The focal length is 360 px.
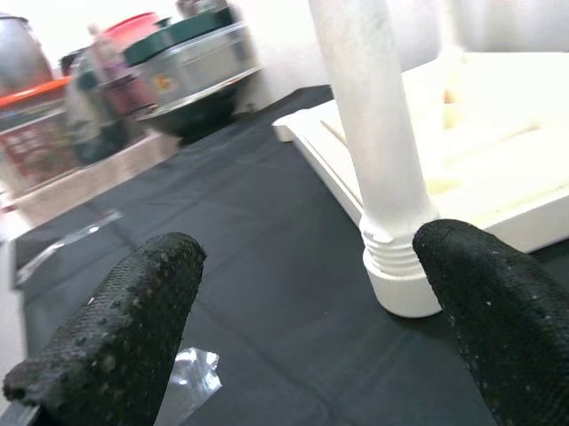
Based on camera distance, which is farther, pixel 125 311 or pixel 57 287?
pixel 57 287

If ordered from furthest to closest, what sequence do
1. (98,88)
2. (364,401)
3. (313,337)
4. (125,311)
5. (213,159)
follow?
(98,88)
(213,159)
(313,337)
(364,401)
(125,311)

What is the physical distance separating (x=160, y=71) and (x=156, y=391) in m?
1.053

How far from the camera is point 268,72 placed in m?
1.023

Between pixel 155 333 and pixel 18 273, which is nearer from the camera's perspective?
pixel 155 333

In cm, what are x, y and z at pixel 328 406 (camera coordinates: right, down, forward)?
(2.3, 10.7, 20.1)

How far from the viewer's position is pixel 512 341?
0.211ft

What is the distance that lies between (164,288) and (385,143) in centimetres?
13.7

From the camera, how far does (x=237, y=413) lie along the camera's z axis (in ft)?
0.709

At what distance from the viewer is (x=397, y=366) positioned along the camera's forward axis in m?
0.206

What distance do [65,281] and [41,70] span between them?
955 millimetres

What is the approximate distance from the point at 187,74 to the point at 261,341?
84.4cm

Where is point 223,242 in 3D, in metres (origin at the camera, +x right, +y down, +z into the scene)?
(-0.070, 0.031, 0.395)

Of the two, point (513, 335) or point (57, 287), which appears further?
point (57, 287)

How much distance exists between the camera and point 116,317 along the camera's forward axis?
2.39 inches

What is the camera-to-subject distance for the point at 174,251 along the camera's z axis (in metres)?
0.084

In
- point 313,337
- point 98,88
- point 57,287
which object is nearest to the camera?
point 313,337

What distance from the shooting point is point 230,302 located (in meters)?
0.305

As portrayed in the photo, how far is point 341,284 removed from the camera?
27.8 centimetres

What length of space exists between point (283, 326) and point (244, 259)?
4.14 inches

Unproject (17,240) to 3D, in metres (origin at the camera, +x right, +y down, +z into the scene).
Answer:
(-0.502, 0.047, 0.666)

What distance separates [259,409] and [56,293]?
33.7 centimetres

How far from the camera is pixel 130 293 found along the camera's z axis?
66 mm
